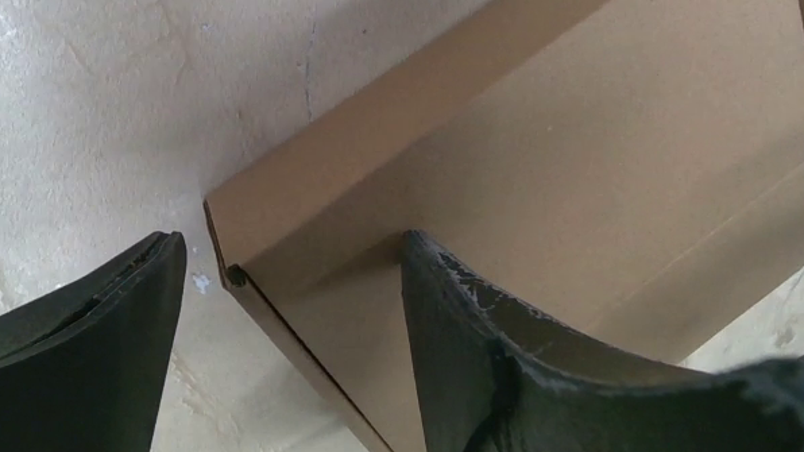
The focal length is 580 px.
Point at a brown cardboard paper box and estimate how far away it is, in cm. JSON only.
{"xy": [595, 139], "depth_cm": 15.8}
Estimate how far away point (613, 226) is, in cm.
16.9
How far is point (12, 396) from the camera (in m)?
0.064
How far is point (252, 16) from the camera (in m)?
0.170
